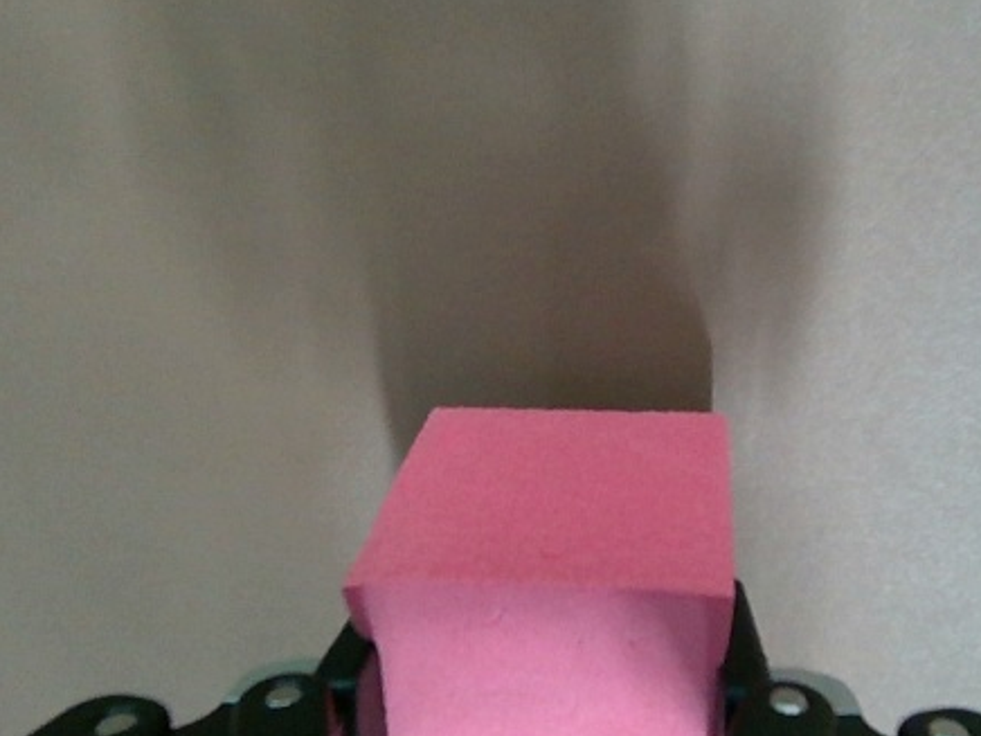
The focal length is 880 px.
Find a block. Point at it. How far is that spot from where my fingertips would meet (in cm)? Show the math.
Where the fingertips would meet: at (559, 650), depth ≈ 16.4 cm
Block: at (541, 586), depth ≈ 12.3 cm
Ahead = object depth − fingertip depth = 12.3 − 16.4 = -4.1 cm
Right of the fingertips ≈ 0.0 cm
Down from the fingertips ≈ -2.5 cm
Straight-line distance = √(ahead² + right² + down²) = √((-4.1)² + 0.0² + (-2.5)²) = 4.8 cm
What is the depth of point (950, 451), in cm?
18.1
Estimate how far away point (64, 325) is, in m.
0.21
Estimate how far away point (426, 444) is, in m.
0.16
